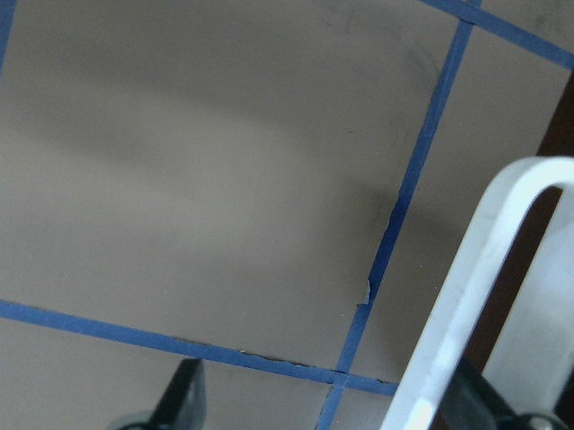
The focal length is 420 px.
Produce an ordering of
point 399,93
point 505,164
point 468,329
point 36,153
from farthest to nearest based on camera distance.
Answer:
point 505,164 → point 399,93 → point 36,153 → point 468,329

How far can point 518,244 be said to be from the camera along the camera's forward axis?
10.86 inches

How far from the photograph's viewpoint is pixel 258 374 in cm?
27.1

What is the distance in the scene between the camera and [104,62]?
221 millimetres

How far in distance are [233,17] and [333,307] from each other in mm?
184

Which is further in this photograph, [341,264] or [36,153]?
[341,264]

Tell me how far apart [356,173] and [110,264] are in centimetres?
15.5

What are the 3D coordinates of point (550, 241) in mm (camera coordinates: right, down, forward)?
(85, 9, 133)

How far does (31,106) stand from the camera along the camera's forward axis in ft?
0.719

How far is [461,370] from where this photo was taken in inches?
5.22

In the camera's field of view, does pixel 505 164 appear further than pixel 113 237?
Yes

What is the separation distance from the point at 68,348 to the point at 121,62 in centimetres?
16.7

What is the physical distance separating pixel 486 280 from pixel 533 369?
1.36 inches

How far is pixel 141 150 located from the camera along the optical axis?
0.233 meters

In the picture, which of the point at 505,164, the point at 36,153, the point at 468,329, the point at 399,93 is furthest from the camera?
the point at 505,164

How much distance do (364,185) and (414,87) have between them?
0.066 m

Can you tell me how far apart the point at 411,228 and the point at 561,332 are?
0.148m

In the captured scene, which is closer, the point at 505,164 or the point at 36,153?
the point at 36,153

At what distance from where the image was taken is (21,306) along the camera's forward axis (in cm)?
23.8

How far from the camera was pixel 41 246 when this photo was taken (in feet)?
0.766

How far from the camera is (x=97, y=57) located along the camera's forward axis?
0.722 feet

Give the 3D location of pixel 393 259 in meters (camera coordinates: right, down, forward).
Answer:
(0.069, 0.029, 0.271)

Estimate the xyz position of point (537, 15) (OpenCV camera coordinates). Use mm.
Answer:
(157, -125, 257)
